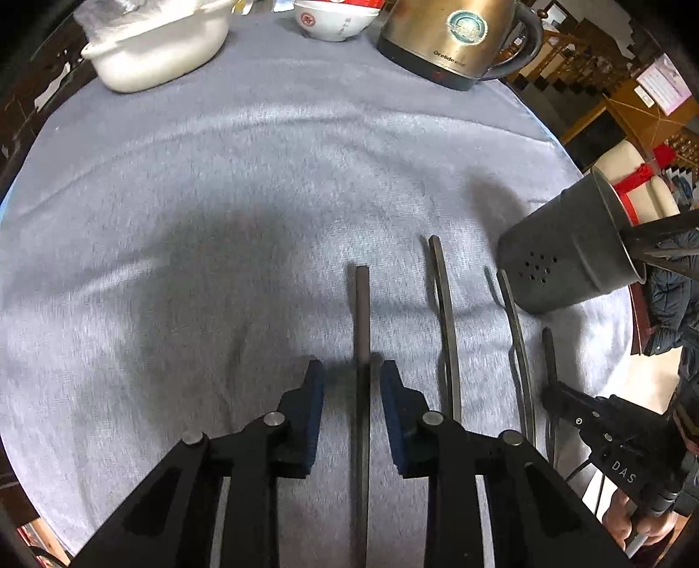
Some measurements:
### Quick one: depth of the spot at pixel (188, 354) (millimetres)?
113 millimetres

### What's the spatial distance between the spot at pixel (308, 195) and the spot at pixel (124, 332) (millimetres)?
133 millimetres

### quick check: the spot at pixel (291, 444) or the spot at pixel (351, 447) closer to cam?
the spot at pixel (291, 444)

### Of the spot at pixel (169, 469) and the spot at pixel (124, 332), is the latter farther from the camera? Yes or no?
yes

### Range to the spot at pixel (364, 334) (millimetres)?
136 millimetres

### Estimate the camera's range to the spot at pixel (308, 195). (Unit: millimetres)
153 millimetres

